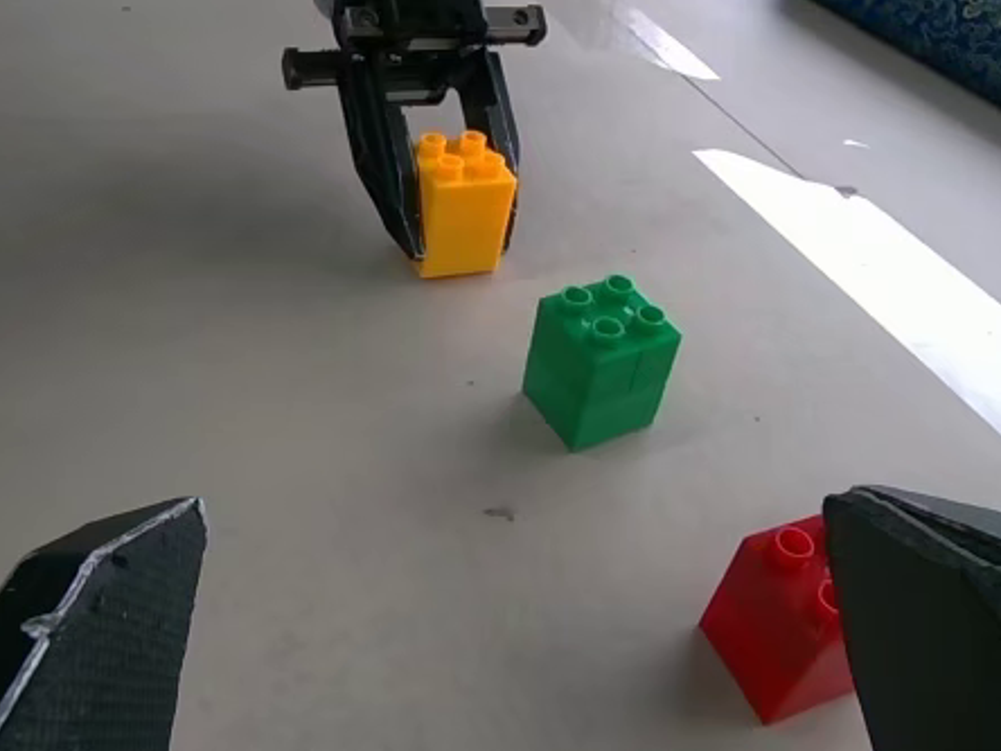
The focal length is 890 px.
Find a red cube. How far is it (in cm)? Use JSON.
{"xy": [781, 616], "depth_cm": 19.0}
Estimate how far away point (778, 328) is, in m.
0.31
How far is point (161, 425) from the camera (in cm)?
25.6
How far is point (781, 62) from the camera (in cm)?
47.0
